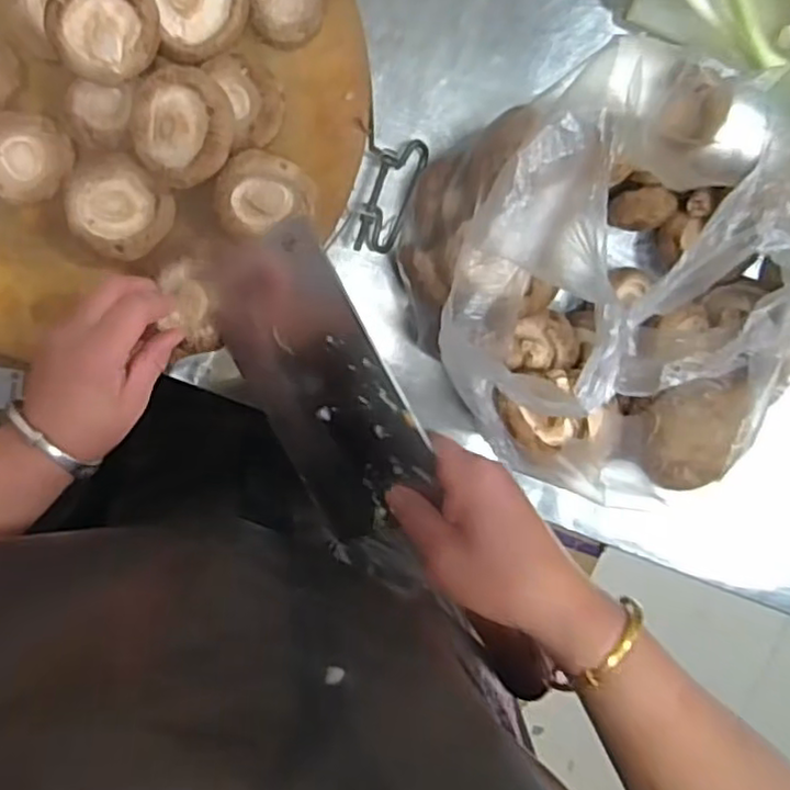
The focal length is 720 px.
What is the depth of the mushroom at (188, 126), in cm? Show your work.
Endpoints: (181, 65), (181, 188)
True size: about 7.5 cm
Size in the image = 188 - 65 = 123 px
Depth = focal length * true size / size in the image = 720 * 7.5 / 123 = 43.9 cm
